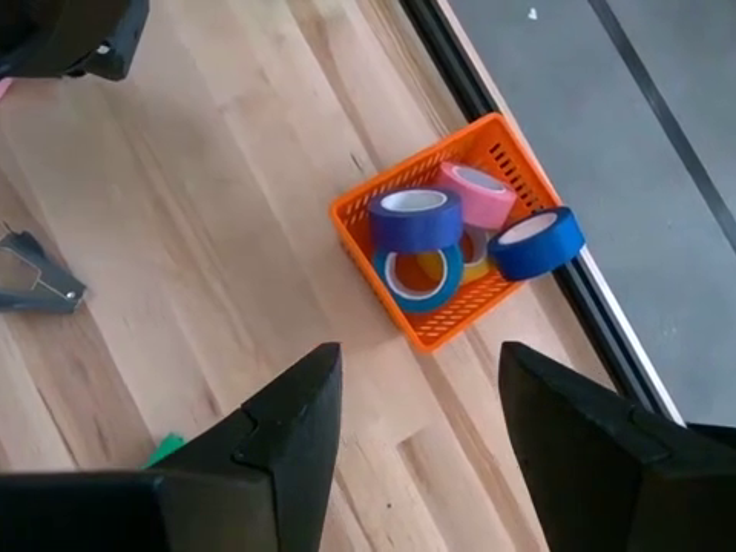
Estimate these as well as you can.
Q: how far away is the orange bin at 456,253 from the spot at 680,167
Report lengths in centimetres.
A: 164.6
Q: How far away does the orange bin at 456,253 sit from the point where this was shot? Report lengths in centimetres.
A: 32.9
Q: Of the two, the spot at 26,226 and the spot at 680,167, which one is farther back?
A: spot at 680,167
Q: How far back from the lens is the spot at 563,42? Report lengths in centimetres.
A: 160.2
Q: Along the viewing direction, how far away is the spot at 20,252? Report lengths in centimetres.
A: 29.4
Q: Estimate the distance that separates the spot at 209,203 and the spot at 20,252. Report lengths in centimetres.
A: 11.5
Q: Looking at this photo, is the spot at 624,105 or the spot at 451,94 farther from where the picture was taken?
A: spot at 624,105
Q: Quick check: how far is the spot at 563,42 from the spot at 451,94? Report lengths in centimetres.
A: 144.6
